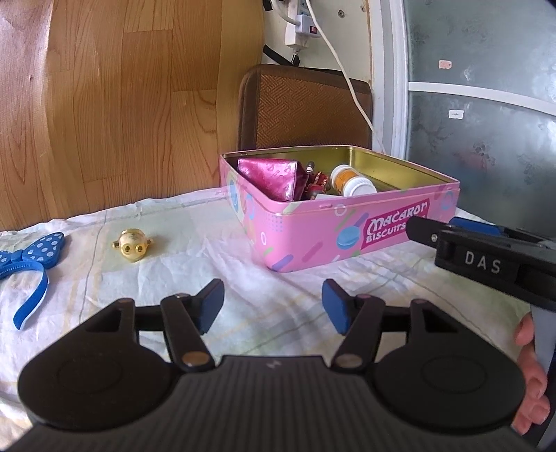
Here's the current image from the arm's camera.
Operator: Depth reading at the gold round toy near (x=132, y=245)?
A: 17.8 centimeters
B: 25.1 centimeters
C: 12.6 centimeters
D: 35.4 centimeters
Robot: B
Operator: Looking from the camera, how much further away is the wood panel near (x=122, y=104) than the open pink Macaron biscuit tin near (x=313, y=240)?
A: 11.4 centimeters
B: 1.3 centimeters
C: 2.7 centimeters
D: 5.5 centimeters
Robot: A
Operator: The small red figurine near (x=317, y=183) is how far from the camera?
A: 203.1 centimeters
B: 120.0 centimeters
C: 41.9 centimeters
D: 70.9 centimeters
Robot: C
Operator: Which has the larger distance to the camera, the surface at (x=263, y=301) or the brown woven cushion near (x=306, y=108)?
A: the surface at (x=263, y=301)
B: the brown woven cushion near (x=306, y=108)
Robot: B
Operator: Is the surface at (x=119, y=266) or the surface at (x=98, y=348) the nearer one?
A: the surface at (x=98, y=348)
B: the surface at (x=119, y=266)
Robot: A
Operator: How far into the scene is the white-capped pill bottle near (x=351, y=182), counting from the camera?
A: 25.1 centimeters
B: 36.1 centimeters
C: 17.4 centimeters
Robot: B
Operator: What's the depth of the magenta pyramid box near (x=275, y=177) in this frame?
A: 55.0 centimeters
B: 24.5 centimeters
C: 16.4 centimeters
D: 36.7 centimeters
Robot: D
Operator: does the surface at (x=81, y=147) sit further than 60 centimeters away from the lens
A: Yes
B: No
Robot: B
